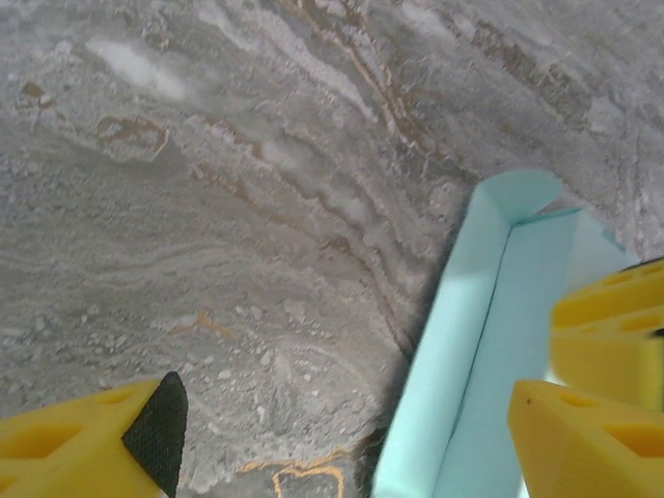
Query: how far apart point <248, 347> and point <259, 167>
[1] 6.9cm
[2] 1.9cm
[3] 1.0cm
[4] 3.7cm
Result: [1] 6.9cm
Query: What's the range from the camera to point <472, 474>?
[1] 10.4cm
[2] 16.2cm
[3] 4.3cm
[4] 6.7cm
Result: [2] 16.2cm
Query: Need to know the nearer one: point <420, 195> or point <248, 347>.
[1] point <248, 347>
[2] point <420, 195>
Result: [1] point <248, 347>
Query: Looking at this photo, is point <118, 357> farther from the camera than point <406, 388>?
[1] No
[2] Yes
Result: [1] No
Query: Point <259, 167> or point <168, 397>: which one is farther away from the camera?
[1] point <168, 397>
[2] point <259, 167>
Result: [2] point <259, 167>
